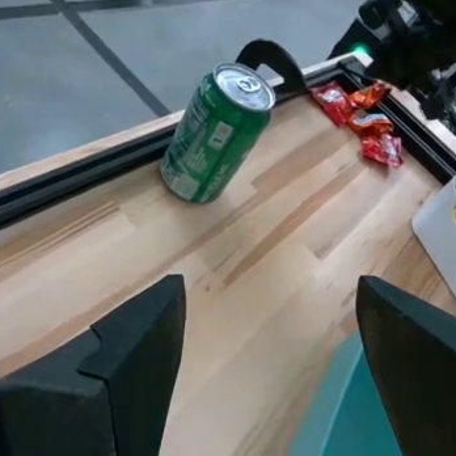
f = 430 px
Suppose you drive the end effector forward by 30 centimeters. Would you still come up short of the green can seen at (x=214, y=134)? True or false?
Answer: false
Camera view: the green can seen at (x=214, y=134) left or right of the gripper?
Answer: left
